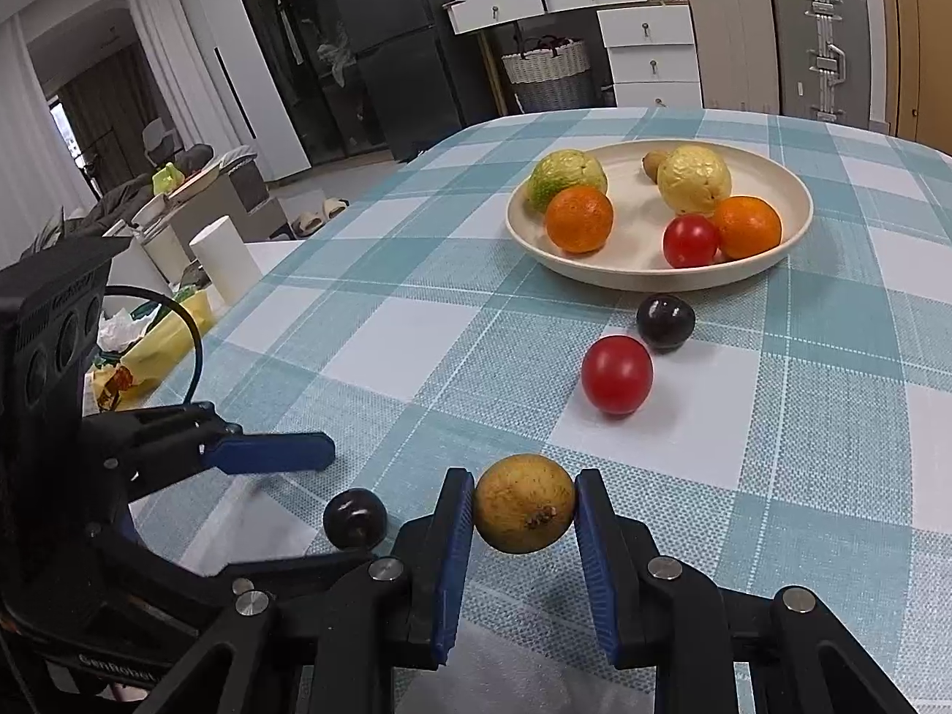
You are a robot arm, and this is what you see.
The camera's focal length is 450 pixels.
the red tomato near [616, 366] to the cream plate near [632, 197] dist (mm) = 185
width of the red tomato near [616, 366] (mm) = 27
